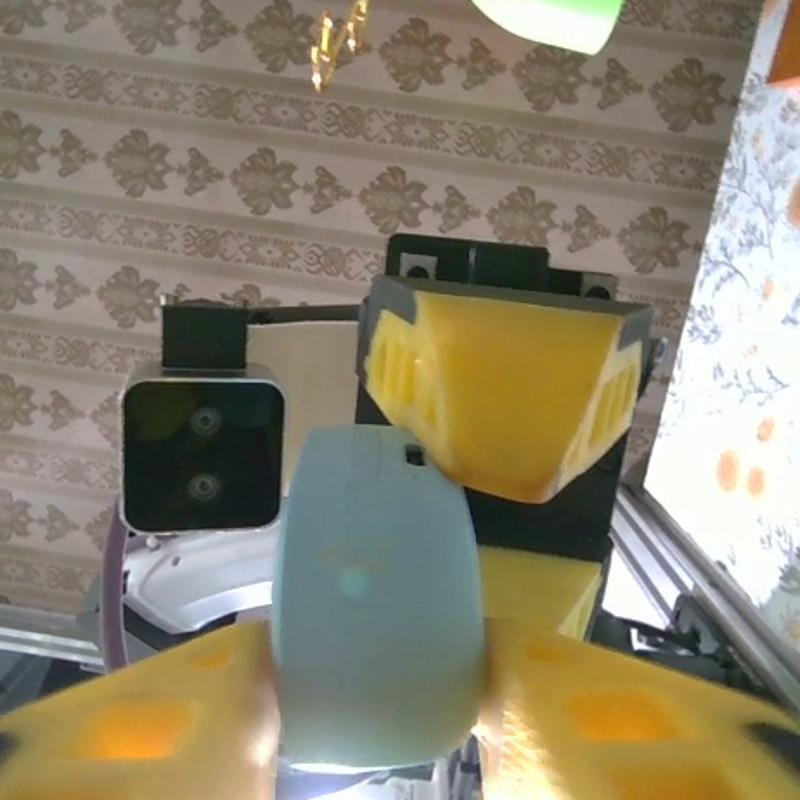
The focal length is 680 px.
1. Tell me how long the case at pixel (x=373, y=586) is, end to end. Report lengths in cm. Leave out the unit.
4.9
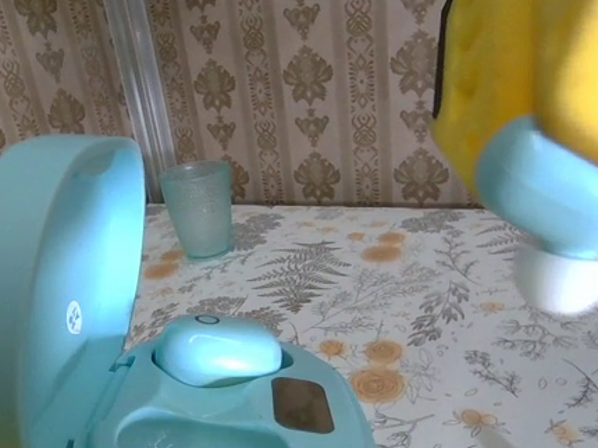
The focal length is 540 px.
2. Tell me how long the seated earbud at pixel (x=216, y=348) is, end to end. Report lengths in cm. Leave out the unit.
2.1
